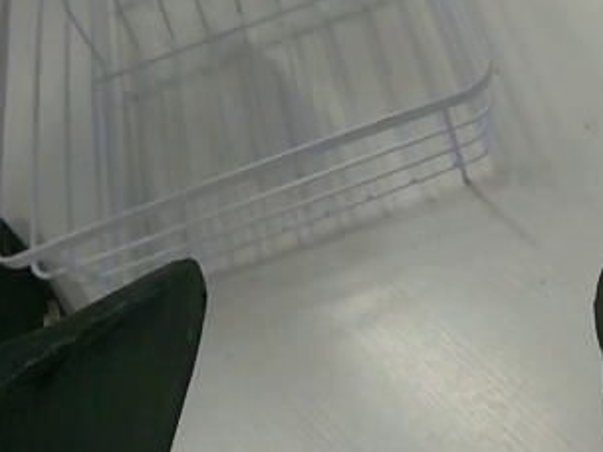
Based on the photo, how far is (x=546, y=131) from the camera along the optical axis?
1.660 ft

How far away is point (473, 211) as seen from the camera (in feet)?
1.639

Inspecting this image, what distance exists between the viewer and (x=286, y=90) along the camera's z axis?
60.5 centimetres

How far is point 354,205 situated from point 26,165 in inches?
11.47

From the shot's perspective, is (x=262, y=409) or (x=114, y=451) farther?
(x=262, y=409)

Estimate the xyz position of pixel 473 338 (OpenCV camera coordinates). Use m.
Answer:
(0.103, 0.067, 0.461)

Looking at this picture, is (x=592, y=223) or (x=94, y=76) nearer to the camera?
(x=592, y=223)

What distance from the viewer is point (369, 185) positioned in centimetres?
53.8

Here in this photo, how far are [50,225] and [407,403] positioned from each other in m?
0.318

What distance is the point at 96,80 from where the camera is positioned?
0.682m

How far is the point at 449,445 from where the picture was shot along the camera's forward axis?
17.27 inches

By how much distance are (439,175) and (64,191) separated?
11.73 inches

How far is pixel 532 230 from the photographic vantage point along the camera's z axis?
0.478 m

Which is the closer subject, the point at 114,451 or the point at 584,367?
the point at 114,451

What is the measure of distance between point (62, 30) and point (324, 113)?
292 millimetres

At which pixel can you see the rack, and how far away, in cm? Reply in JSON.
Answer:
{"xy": [250, 90], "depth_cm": 61.7}

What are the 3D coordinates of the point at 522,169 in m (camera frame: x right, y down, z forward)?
(0.146, -0.037, 0.500)

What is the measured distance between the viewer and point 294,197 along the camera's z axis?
557 millimetres
